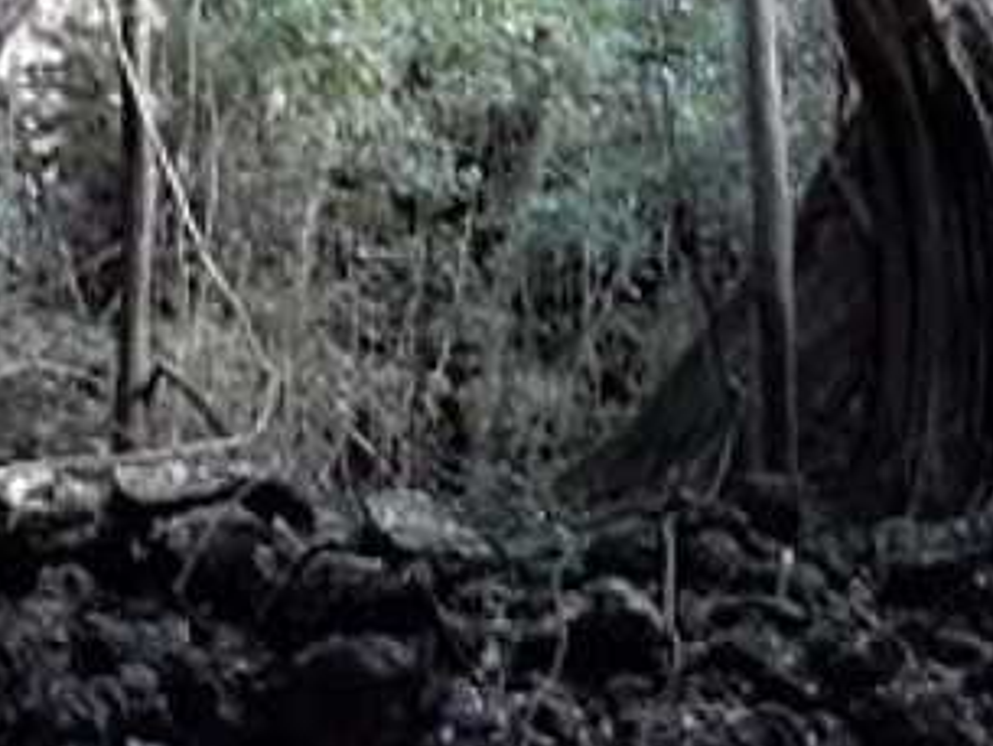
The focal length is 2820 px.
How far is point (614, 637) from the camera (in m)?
4.512
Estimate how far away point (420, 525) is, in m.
4.984
